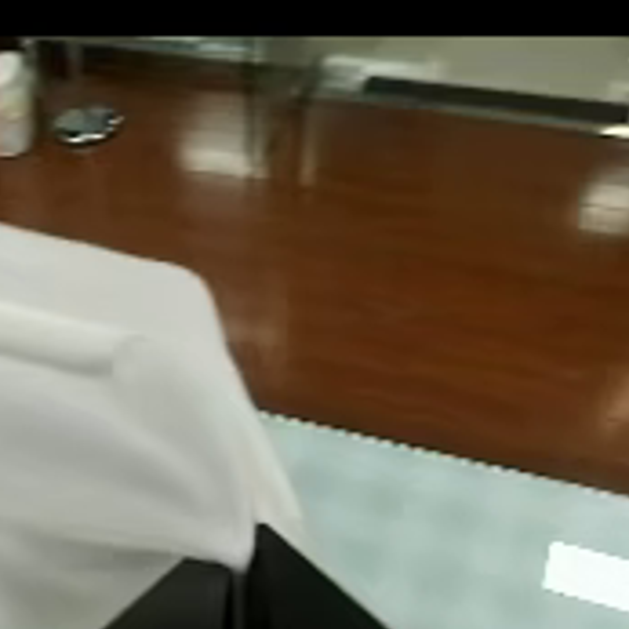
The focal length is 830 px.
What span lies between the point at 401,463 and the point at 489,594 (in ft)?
0.54

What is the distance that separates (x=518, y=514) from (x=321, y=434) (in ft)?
0.71

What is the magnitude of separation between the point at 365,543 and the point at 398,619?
8.3 cm

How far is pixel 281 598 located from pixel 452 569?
0.68 meters

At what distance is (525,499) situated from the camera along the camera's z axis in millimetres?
846

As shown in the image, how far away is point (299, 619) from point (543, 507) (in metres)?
0.75

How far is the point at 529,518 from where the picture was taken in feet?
2.72

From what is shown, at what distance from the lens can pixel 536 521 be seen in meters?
0.83

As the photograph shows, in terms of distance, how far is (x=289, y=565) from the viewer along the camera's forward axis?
16.4cm

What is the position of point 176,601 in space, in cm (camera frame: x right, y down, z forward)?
(-2.4, 5.1, 14.2)

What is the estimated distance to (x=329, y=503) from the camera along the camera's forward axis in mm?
839

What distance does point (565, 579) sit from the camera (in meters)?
0.78

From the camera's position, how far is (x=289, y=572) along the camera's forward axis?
0.524 feet

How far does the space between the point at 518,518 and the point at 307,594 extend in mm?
727

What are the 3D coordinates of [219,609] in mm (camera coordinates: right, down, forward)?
(-16, 52, 142)

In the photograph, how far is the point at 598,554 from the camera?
80.1 cm

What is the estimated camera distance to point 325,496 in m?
0.84

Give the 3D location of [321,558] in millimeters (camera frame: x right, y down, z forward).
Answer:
(7, 220, 743)
